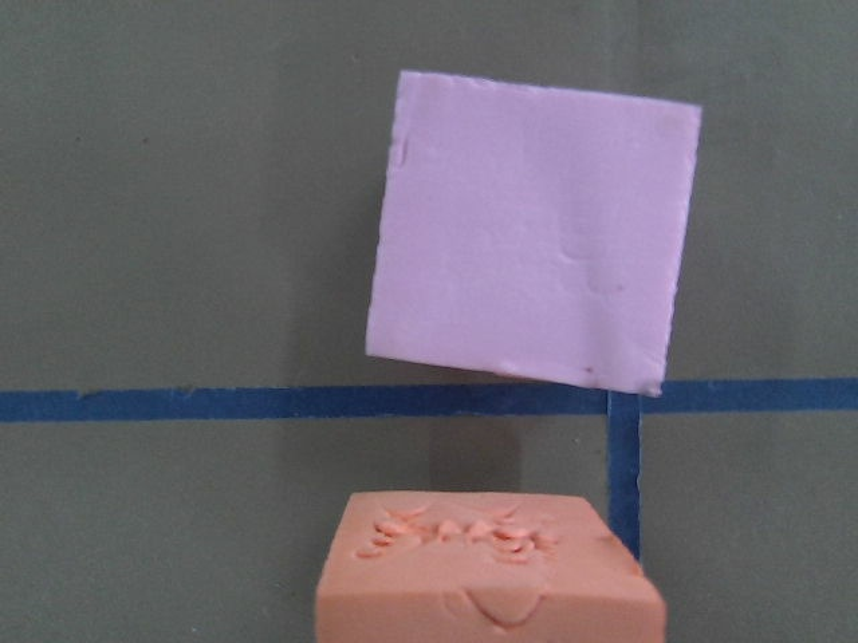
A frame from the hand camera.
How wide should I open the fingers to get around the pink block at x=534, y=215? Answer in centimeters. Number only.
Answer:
6.1
